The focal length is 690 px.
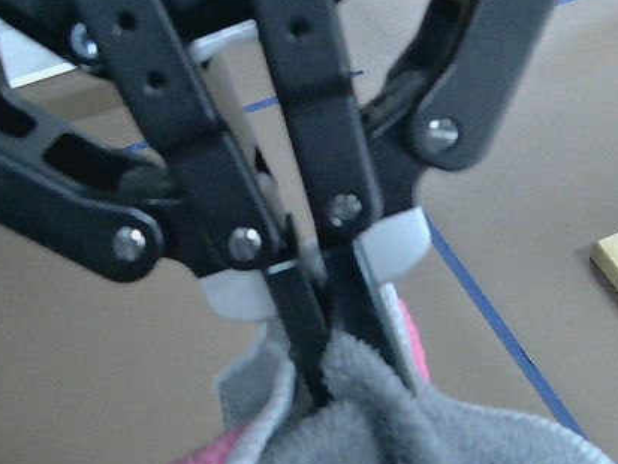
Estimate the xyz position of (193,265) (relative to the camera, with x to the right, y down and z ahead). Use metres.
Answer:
(-0.021, 0.006, 0.127)

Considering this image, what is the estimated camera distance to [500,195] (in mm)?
550

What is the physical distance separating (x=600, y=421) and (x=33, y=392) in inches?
14.54

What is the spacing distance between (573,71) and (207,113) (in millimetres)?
599

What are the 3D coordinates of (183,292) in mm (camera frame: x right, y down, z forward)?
(-92, 44, 505)

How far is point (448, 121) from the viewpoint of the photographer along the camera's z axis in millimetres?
115

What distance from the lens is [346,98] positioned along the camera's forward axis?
10.8 centimetres

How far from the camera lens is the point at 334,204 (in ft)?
0.389

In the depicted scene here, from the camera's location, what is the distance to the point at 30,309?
49.9 centimetres

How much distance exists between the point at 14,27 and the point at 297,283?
6.4cm

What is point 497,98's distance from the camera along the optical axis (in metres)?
0.113

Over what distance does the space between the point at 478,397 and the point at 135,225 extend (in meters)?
0.379

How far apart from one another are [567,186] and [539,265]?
0.273 ft

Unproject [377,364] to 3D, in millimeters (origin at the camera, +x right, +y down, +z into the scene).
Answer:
(14, 26, 137)

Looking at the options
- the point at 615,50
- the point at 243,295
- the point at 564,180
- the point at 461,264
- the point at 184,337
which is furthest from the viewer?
the point at 615,50

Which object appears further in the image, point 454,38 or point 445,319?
point 445,319

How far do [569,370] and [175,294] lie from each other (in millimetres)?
276

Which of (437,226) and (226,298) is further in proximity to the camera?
(437,226)

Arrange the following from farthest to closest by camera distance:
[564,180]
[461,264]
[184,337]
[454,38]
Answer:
[564,180] → [461,264] → [184,337] → [454,38]

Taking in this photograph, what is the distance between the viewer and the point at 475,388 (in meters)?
0.457

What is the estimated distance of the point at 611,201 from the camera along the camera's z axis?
54.5 centimetres

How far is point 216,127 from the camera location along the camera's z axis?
109 millimetres

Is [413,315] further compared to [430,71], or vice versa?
[413,315]
